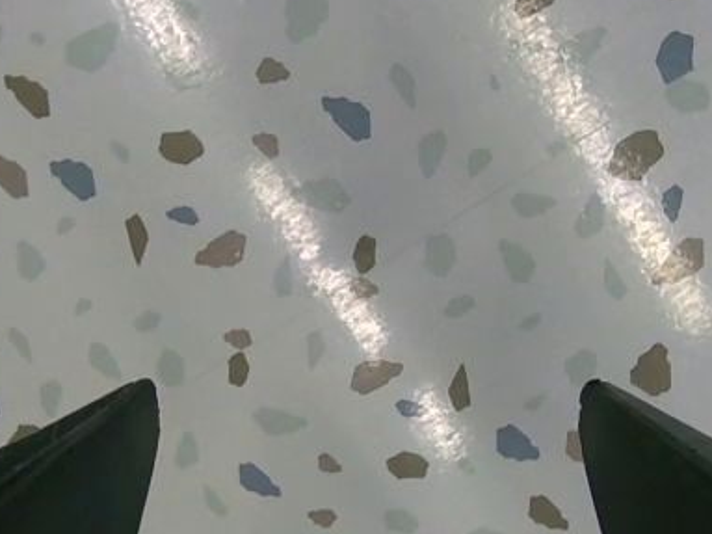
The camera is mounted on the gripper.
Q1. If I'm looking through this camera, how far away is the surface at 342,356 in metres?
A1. about 0.273 m

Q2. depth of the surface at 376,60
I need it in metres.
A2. about 0.247 m

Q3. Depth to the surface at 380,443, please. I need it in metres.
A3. about 0.279 m

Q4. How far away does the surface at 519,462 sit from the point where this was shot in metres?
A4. about 0.274 m

